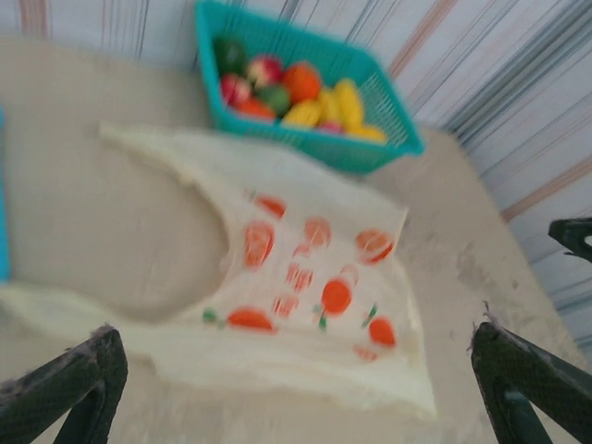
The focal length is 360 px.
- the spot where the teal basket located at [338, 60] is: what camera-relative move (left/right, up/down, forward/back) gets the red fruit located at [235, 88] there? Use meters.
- Right 0.169 m, up 0.103 m, forward 0.139 m.
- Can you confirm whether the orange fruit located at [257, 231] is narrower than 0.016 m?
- Nope.
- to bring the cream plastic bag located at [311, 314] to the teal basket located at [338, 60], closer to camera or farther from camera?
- Farther.
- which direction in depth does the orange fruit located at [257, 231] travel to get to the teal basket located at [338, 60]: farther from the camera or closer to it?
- Farther.
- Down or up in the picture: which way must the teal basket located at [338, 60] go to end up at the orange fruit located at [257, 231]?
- Down.
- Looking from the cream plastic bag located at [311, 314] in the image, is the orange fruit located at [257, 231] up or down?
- Up.
